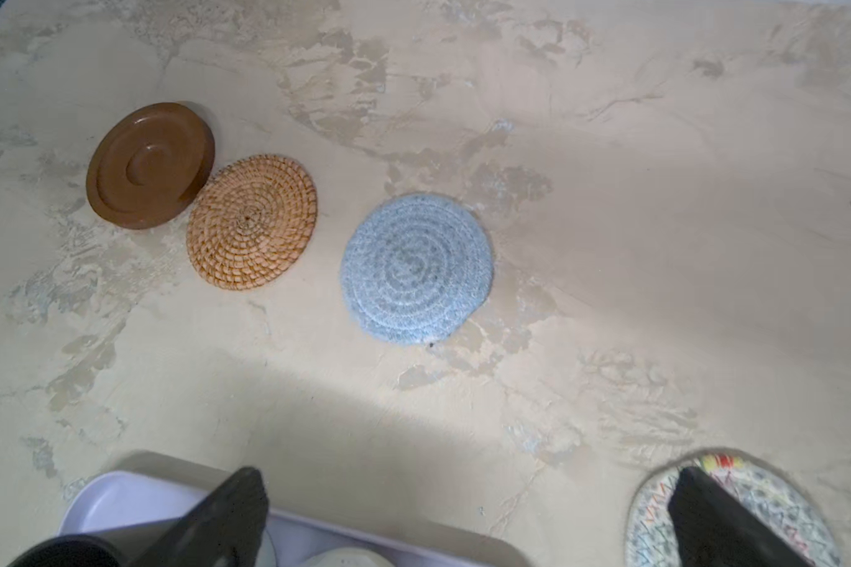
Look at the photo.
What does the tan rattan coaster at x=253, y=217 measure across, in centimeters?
10.8 centimeters.
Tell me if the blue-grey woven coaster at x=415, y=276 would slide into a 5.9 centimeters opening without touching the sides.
No.
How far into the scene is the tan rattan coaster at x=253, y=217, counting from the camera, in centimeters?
33.0 centimeters.
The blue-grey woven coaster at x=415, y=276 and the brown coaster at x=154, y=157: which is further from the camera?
The brown coaster.
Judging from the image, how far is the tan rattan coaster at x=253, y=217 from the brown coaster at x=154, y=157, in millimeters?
118 millimeters.
